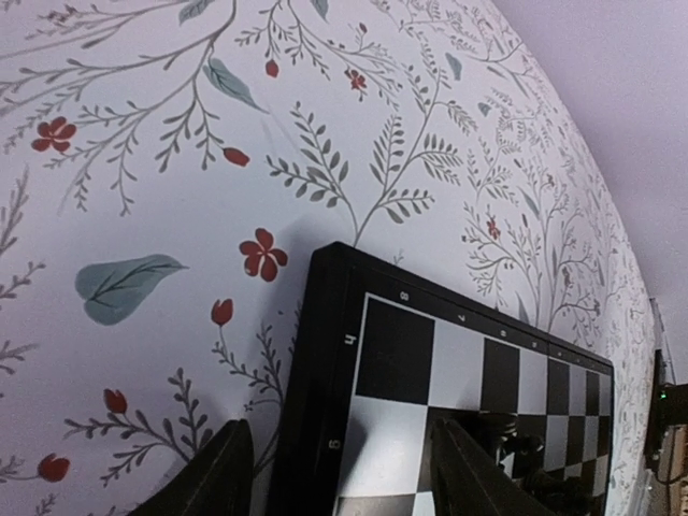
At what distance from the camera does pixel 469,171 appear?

20.5 cm

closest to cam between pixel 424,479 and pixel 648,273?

pixel 424,479

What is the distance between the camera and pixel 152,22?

11.5 cm

